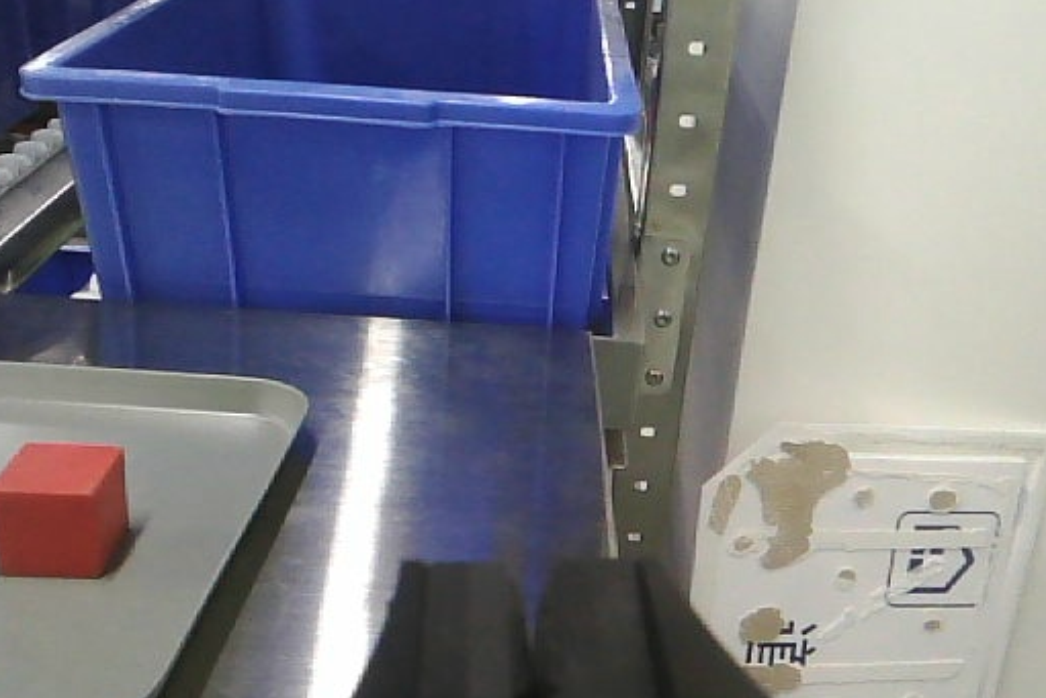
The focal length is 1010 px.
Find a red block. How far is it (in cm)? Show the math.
Location: (56, 508)
Endpoints: (57, 443), (57, 576)
Apparent size = 576 - 443 = 133 px
True size: about 4.8 cm
Distance = focal length * true size / apparent size = 1010 * 4.8 / 133 = 36.5 cm
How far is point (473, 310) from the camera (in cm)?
63.0
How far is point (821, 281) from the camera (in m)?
0.83
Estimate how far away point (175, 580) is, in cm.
35.9
